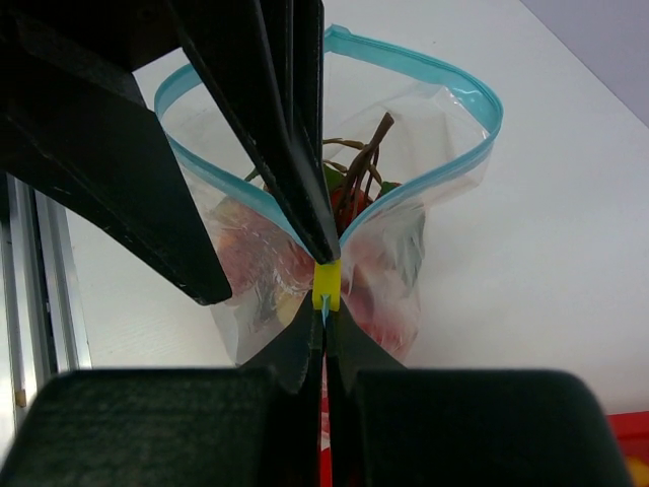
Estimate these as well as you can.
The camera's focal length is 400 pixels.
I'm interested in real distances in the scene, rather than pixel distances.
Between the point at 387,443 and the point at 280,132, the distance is 7.0 centimeters.
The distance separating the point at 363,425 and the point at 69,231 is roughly 46.0 centimeters.
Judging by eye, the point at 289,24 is 9.5 centimeters from the camera.
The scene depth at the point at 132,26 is 11.1 centimeters.
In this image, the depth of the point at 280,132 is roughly 8.6 centimeters.
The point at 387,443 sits 3.0 centimeters from the camera.
